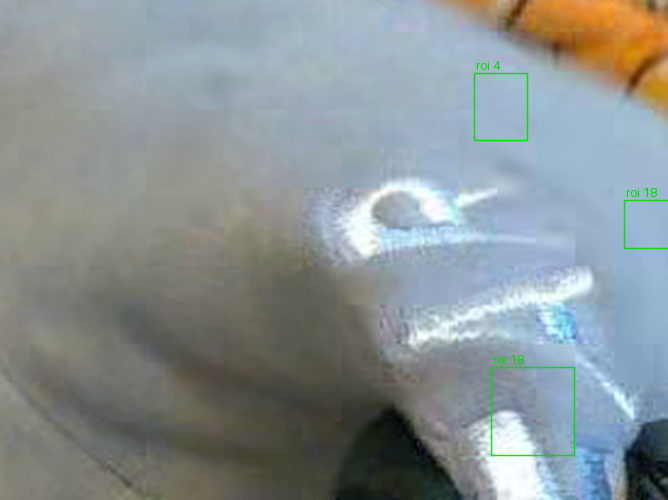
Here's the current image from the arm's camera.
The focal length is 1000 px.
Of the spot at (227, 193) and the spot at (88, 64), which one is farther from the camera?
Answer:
the spot at (88, 64)
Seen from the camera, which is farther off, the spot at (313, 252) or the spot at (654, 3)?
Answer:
the spot at (654, 3)
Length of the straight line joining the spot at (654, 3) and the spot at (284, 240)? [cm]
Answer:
89.2 centimetres
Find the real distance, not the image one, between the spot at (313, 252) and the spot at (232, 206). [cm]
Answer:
1.6 centimetres
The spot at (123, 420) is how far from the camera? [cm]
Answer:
12.6 centimetres
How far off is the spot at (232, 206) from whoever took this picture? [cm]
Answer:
10.7 centimetres
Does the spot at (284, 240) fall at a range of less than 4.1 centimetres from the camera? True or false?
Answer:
false
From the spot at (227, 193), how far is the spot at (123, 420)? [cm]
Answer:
3.5 centimetres
